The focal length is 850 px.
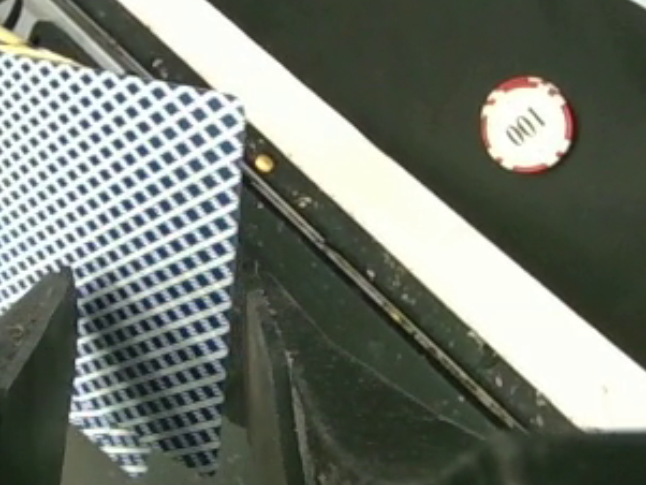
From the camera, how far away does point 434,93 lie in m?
0.414

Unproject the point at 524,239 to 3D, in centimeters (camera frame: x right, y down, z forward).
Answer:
(9.0, -0.2, 40.1)

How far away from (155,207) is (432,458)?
3.27 inches

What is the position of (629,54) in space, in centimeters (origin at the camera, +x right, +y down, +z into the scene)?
(12.5, -7.8, 36.4)

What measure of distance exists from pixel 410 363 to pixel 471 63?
0.506ft

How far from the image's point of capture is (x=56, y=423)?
126mm

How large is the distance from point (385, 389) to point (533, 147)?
30.9 cm

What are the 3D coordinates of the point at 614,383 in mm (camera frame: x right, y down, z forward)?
(124, 60, 390)

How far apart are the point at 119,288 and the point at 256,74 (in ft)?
1.101

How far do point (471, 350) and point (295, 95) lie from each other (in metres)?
0.160

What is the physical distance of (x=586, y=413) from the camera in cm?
39.9

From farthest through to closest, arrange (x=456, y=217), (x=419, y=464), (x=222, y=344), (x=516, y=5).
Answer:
(x=456, y=217)
(x=516, y=5)
(x=222, y=344)
(x=419, y=464)

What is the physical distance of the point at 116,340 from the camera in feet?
0.501

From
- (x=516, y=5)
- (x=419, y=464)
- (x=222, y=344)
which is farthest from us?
(x=516, y=5)

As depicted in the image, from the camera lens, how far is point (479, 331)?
42.0cm

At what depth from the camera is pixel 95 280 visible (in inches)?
6.00

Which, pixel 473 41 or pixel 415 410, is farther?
pixel 473 41

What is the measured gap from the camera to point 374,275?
452 millimetres

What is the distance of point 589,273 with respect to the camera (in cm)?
38.8

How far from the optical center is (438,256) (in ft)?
1.397

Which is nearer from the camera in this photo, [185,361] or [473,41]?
[185,361]

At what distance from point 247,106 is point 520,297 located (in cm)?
18.0

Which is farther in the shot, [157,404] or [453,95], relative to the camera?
[453,95]
